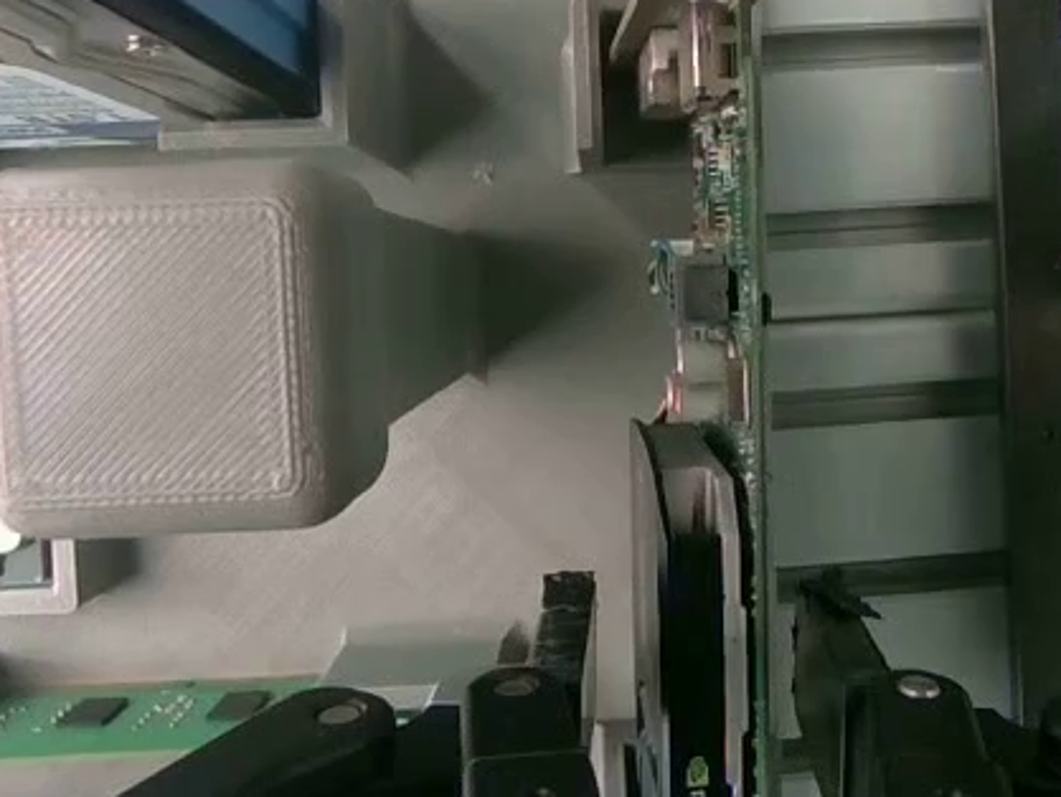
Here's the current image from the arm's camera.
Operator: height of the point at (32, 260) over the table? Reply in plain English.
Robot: It's 14.3 cm up.
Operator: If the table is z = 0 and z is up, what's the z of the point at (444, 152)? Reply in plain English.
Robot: It's 0.0 cm up.
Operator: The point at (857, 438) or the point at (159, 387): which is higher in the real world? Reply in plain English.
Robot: It's the point at (159, 387).
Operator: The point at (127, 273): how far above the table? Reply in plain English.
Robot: It's 14.3 cm up.
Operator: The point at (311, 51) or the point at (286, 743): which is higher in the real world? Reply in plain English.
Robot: The point at (286, 743) is higher.
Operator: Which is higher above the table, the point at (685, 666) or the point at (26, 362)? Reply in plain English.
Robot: It's the point at (26, 362).
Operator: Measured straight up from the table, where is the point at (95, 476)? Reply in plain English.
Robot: Its height is 14.3 cm.
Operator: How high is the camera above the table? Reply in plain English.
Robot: The camera is at 21.9 cm.
